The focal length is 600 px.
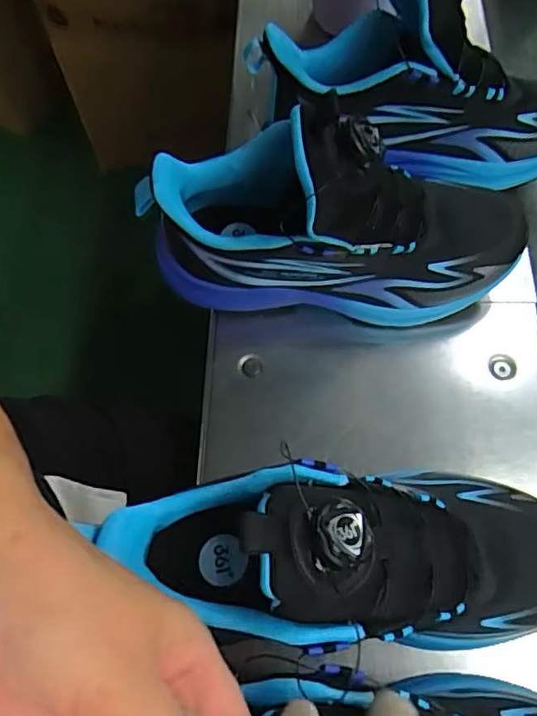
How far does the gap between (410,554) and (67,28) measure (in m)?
1.14

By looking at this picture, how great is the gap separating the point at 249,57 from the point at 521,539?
0.34m

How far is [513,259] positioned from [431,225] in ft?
0.21

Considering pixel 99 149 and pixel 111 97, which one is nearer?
pixel 111 97

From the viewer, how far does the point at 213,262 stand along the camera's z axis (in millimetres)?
380

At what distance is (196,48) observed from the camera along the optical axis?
3.501 ft

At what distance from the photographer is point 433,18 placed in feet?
1.23

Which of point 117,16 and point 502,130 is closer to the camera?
point 502,130

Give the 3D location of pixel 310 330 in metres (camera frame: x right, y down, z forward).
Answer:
(0.033, -0.021, 0.460)

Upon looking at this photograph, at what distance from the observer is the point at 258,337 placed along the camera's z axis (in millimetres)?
471

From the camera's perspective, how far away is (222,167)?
1.226ft

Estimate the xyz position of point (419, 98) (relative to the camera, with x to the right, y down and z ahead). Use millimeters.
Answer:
(100, -171, 389)

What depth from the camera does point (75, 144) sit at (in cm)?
140.2

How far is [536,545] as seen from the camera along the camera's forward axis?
31.3 centimetres

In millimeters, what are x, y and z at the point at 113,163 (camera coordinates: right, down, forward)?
(-361, -456, 1421)

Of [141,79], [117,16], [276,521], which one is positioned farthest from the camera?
[141,79]

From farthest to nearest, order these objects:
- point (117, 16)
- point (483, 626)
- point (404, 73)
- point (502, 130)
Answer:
point (117, 16) → point (502, 130) → point (404, 73) → point (483, 626)

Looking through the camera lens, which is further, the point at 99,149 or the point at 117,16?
the point at 99,149

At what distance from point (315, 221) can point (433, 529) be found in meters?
0.17

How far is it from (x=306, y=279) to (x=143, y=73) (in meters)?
0.95

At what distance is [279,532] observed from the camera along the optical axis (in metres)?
0.24

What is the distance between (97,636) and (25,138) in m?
1.48

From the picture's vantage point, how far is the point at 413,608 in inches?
10.65
